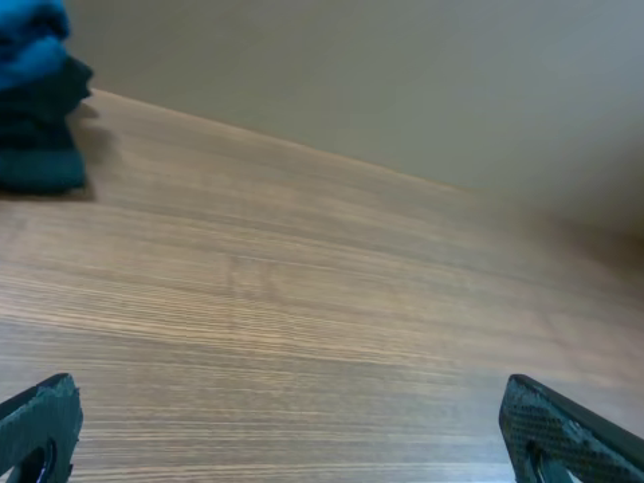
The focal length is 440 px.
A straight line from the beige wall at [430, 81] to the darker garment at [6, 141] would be 510 mm long.
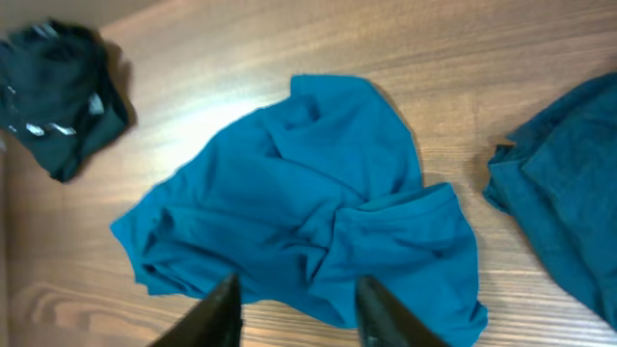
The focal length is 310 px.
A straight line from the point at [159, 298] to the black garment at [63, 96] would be 414 mm long.
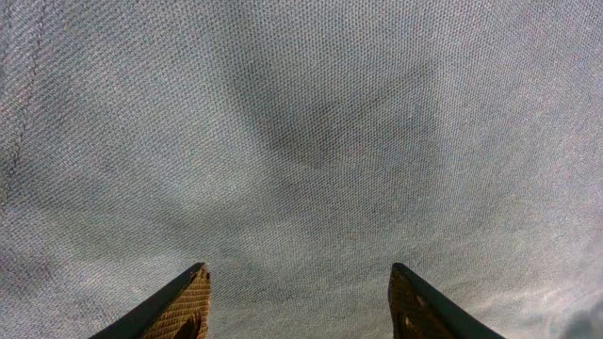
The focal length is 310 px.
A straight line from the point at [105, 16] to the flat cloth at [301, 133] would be 62 mm long.
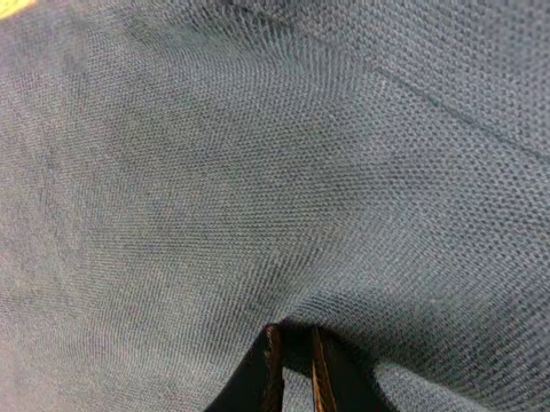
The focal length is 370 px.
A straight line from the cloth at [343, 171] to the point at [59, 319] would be 126 mm long.
